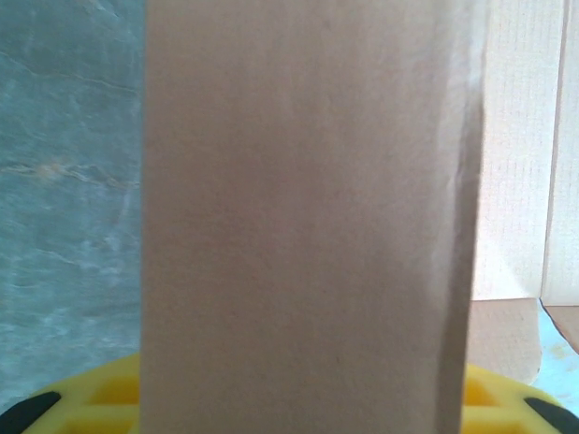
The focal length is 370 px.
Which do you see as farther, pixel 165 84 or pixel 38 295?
pixel 38 295

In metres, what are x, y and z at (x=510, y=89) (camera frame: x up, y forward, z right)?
(0.068, 0.196, 0.117)

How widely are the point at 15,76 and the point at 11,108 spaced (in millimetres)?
16

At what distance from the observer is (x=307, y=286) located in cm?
5.0

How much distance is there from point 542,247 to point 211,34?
22.0 centimetres

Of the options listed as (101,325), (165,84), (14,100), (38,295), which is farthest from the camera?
(101,325)

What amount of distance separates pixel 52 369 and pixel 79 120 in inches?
5.89

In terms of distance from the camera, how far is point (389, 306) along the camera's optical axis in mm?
51

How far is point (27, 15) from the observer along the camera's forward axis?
18.1 cm

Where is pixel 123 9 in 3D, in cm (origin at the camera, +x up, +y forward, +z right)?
(13.5, 23.7, -10.8)

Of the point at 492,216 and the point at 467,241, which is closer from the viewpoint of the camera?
the point at 467,241

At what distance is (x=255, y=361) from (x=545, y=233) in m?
0.213

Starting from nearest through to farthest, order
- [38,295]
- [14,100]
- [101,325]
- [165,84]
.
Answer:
[165,84], [14,100], [38,295], [101,325]

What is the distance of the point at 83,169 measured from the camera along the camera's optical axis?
0.726 ft

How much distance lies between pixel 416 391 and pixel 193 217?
0.128 feet

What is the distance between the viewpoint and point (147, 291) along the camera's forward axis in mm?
48

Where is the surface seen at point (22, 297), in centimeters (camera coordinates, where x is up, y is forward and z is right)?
(-4.3, 19.3, -14.3)

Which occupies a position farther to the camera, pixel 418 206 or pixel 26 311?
pixel 26 311

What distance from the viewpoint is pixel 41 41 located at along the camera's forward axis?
0.188 meters

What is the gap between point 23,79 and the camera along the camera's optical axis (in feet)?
0.598

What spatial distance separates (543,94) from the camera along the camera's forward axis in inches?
7.91

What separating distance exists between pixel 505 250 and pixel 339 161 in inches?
7.26

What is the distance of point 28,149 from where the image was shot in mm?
188
